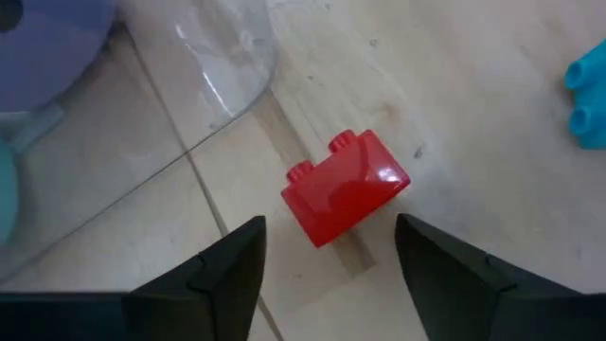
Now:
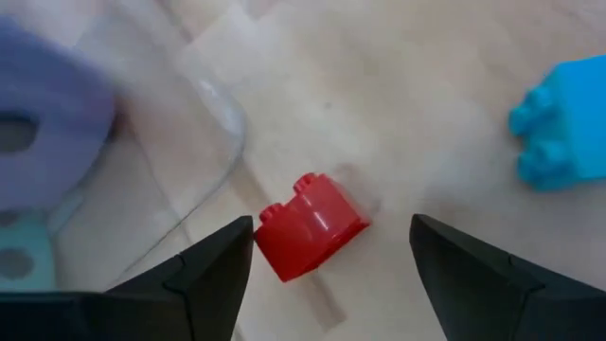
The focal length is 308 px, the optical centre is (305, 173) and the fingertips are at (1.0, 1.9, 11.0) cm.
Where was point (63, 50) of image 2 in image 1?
out of view
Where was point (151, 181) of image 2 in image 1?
[154, 104]
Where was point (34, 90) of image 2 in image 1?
out of view
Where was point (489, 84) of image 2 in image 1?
[546, 43]
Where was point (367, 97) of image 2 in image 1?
[417, 38]
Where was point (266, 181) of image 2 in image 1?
[297, 116]
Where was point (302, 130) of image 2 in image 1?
[343, 65]
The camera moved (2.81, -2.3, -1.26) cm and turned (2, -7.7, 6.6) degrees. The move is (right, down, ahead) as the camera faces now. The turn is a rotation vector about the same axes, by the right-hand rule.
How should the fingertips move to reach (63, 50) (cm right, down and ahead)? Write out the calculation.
In image 1: out of view, so can't triangulate
Depth by eye ≈ 13.9 cm
Right of the camera ≈ -11.1 cm
Down from the camera ≈ -5.6 cm
Offset = (right, down, depth) - fingertips = (-11.1, -5.6, 13.9) - (1.0, 1.9, 11.0) = (-12.1, -7.5, 2.9) cm
If I closed now, would that point be between the fingertips? no
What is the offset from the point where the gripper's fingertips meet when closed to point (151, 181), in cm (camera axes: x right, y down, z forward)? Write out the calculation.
In image 1: (154, 104)
Lens distortion: small
Without the rotation = (154, 104) rotated by (-2, 7.7, -6.6) degrees = (197, 133)
Parallax in y = 133 - 181 = -48 px
Pixels from centre = 133 - 173 = -40 px
Depth = (focal length · move down - pixels from centre · move ahead) / parallax = (308 · (-2.3) - (-40) · (-1.26)) / (-48) = (-708.4 - 50.4) / (-48) = -758.8 / (-48) = 15.8 cm
Right of the camera = (x - centre x) · depth / focal length = (151 - 305) · 15.8 / 308 = -7.9 cm
Down from the camera = (y - centre y) · depth / focal length = (181 - 173) · 15.8 / 308 = 0.4 cm
Offset = (right, down, depth) - fingertips = (-7.9, 0.4, 15.8) - (1.0, 1.9, 11.0) = (-8.9, -1.5, 4.8) cm
If I closed now, would that point be between the fingertips? no
